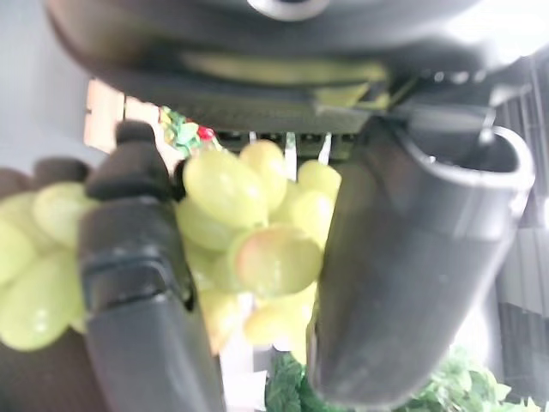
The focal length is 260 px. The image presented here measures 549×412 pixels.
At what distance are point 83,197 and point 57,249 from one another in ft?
0.076

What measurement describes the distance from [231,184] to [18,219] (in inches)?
2.97

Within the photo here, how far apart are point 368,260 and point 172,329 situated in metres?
0.053

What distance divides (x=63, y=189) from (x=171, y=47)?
6.8 centimetres

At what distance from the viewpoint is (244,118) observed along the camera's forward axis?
0.216 ft

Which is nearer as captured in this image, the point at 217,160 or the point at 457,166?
the point at 457,166

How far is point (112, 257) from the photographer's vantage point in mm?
67

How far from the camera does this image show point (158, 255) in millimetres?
69

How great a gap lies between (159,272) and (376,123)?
64mm

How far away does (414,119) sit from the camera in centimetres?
5.1

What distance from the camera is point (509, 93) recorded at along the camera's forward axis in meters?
0.050

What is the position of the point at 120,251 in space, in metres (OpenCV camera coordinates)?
(-0.044, 0.010, 0.067)

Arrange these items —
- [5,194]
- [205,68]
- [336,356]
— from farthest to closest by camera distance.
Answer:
[5,194]
[336,356]
[205,68]

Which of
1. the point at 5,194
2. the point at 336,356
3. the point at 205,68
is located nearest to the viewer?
the point at 205,68

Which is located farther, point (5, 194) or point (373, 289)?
point (5, 194)

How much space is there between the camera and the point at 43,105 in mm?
414

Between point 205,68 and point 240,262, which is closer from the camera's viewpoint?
point 205,68

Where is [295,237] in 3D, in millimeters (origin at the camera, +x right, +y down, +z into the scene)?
(2, 7, 77)

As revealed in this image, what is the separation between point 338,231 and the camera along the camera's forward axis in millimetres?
69

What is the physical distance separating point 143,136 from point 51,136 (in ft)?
1.583

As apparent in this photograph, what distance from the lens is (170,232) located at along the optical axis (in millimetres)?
75

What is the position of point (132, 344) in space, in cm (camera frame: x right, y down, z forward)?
(-3.9, 3.2, 6.4)

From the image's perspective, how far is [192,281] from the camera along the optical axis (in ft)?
0.247
